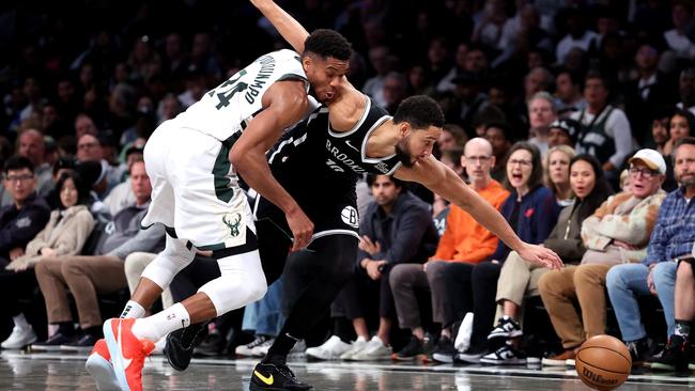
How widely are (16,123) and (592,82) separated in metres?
10.8

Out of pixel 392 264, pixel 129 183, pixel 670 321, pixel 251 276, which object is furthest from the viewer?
pixel 129 183

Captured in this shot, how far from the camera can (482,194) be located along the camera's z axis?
1424cm

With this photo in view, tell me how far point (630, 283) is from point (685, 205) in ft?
1.91

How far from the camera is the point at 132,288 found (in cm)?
1511

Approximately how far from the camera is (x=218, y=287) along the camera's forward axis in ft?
28.2

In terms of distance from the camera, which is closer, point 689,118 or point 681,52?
point 689,118

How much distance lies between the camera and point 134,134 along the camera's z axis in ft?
71.6

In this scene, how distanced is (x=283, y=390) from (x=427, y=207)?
531cm

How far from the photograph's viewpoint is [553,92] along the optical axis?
1783 cm

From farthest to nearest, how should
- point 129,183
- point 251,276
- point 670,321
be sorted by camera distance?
point 129,183 → point 670,321 → point 251,276

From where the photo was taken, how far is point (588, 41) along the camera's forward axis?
18.9 meters

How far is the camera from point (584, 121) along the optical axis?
15776 mm

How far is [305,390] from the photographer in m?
9.43

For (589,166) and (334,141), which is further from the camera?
(589,166)

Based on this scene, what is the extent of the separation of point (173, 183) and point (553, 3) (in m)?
11.7

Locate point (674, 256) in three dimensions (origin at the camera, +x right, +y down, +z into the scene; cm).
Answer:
(197, 37, 1208)

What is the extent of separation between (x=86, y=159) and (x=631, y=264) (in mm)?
7971

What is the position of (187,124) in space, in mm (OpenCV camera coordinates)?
(-723, -321, 9047)

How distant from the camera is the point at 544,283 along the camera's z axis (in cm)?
1262

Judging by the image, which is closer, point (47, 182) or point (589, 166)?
point (589, 166)

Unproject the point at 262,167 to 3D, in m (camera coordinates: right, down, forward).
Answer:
(-0.36, -0.12, 8.58)

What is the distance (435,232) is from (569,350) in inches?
87.7
